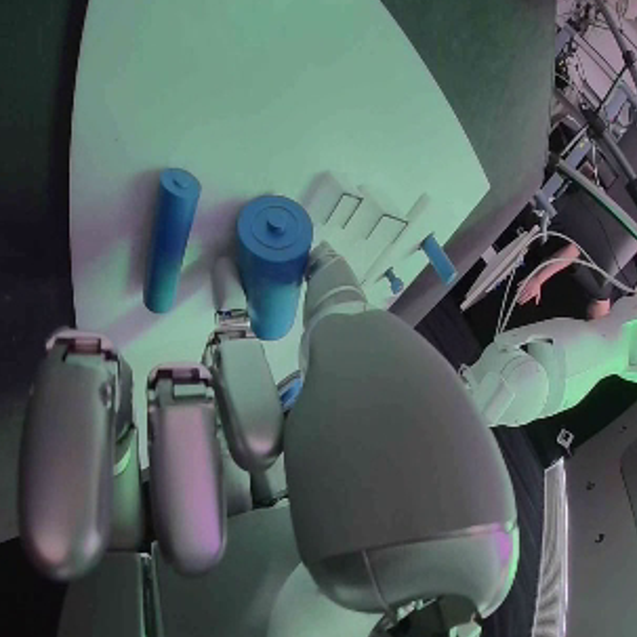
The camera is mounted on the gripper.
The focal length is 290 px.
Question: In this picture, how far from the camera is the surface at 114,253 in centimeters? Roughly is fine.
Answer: 9

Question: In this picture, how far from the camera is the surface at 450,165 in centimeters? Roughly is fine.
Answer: 21

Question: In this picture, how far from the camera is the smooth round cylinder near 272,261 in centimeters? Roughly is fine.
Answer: 11

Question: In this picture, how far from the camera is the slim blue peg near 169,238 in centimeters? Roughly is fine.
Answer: 9

